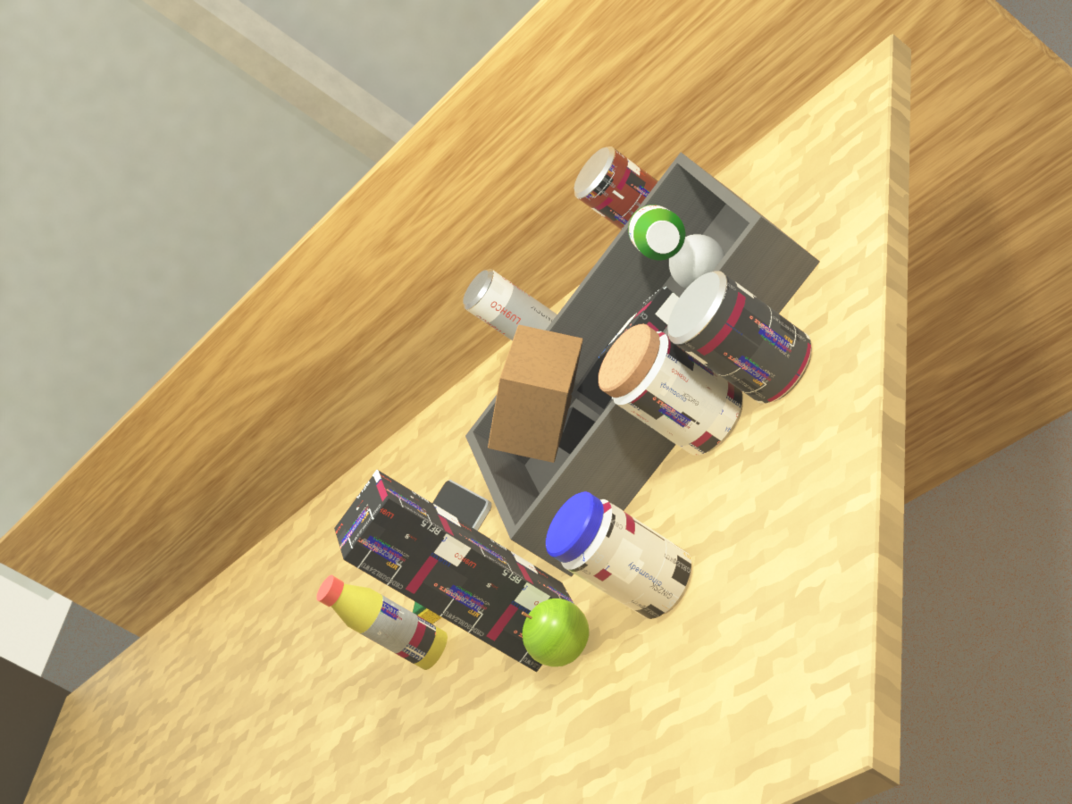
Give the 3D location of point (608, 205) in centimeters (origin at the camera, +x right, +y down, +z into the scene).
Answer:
(7.7, -20.9, 181.6)

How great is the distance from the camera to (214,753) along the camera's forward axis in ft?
7.14

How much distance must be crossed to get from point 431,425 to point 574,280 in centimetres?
28.3

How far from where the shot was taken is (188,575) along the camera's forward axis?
2920mm

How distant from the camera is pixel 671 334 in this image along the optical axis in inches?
58.26

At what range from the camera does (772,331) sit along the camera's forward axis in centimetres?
146.8

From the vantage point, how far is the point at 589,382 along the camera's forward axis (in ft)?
5.69

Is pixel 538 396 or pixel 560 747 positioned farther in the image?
pixel 538 396

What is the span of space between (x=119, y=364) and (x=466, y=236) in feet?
12.81

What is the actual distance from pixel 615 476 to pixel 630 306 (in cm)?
27.3

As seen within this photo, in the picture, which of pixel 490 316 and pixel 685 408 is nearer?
pixel 685 408

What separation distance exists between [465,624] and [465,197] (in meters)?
0.79

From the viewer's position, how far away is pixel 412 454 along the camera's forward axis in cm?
217.6

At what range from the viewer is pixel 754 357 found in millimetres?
1465

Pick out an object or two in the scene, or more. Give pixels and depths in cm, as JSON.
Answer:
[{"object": "bottle", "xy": [384, 622], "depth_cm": 175.5}]

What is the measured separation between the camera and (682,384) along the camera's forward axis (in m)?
1.50

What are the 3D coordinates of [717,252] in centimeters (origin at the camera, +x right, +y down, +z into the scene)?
(18.0, -14.8, 169.0)
